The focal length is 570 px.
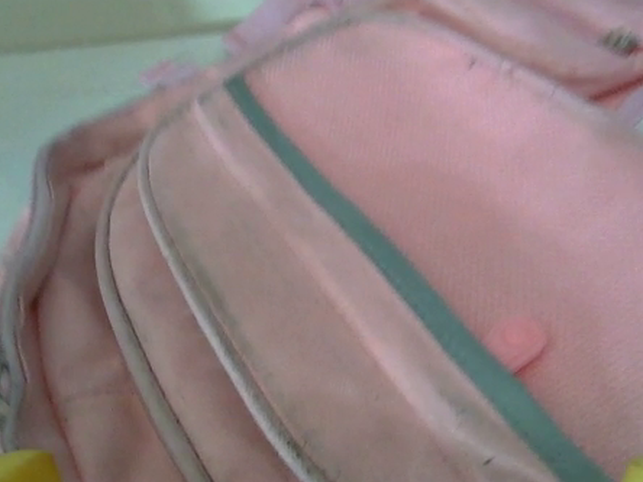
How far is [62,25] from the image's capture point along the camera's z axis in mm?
494

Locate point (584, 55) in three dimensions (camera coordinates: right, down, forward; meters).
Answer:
(0.106, -0.075, 0.231)

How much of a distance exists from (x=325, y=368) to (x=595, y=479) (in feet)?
0.227

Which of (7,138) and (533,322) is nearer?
(533,322)

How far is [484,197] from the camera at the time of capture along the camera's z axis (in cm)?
18.7

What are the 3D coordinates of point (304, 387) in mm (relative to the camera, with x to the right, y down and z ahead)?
(-4, 38, 146)

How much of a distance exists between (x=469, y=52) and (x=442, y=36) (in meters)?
0.018

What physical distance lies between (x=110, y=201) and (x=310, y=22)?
0.155 meters

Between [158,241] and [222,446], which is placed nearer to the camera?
[222,446]

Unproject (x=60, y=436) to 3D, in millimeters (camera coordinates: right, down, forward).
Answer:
(-73, 55, 156)

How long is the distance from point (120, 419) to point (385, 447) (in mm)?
77

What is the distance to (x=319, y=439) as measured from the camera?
0.135 meters

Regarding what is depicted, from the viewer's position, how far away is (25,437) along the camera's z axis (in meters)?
0.147

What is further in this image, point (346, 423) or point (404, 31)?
point (404, 31)

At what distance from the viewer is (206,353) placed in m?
0.162

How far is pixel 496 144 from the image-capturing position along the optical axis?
0.200 m

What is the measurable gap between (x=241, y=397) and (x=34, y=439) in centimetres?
5.6

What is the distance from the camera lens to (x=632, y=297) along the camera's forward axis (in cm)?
15.0

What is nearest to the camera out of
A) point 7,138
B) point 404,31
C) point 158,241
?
point 158,241

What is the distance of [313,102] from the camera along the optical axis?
0.237 metres

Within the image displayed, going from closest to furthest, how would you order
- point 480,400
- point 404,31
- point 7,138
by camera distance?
1. point 480,400
2. point 404,31
3. point 7,138

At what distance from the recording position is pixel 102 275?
19.4 cm

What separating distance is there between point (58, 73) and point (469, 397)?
1.337ft
